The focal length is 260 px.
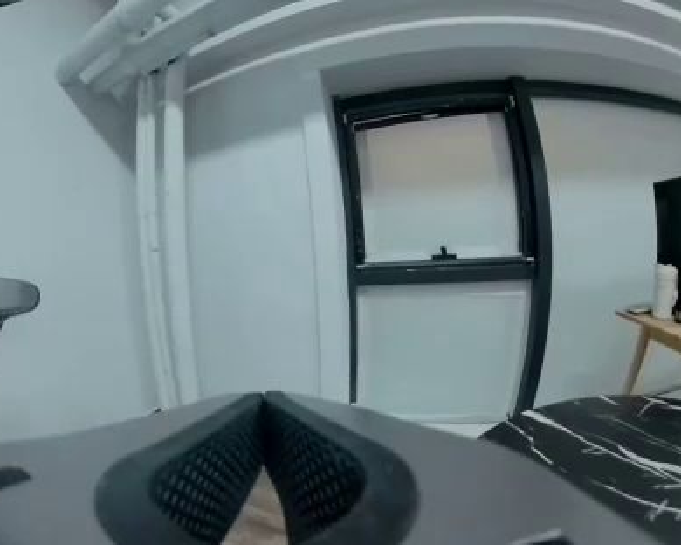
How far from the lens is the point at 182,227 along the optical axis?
94.7 centimetres

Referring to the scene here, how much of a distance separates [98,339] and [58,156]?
936 millimetres

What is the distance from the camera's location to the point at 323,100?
98.8 centimetres

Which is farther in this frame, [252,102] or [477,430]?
[477,430]

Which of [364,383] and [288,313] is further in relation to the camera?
[364,383]

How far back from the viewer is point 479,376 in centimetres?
132.8

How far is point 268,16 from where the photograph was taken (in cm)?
83.6

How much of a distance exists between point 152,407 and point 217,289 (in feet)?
3.10

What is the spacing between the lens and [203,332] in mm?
1199

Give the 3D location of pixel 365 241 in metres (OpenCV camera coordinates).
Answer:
(0.129, -0.152, 1.355)

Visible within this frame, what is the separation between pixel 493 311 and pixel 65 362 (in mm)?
2026

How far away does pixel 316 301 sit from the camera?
3.541 ft

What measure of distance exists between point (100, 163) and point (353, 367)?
1.74 metres

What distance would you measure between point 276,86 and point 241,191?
506 millimetres

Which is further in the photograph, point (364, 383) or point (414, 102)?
point (364, 383)

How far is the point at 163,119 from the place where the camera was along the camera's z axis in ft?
2.87

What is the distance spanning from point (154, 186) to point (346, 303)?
100.9 cm

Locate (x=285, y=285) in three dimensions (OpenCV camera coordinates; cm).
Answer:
(-22.8, 5.7, 109.8)

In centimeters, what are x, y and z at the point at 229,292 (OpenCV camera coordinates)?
(-50.8, 9.8, 114.8)

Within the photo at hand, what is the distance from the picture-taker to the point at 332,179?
3.335 ft

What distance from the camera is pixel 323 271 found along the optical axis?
1.06m
